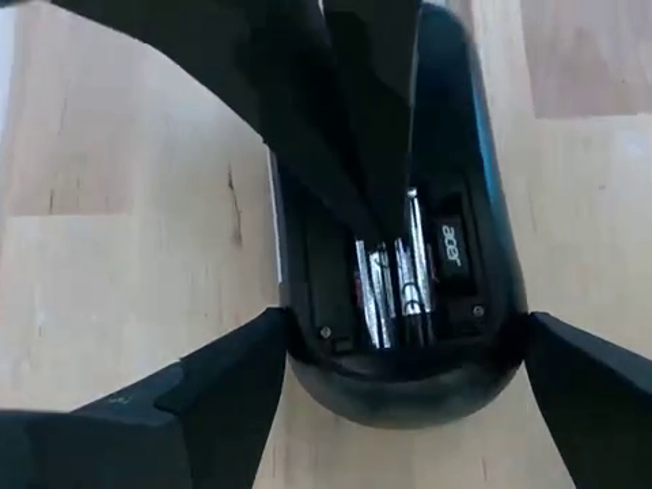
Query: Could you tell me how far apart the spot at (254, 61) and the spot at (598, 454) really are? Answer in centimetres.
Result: 8.5 cm.
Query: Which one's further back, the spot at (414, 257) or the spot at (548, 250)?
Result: The spot at (548, 250).
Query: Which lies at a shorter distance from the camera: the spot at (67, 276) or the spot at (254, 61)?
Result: The spot at (254, 61).
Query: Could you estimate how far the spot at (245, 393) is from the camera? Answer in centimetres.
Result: 7.5 cm.
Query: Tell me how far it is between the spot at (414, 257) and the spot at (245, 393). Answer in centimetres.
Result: 4.6 cm.
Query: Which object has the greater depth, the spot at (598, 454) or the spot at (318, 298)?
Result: The spot at (318, 298).
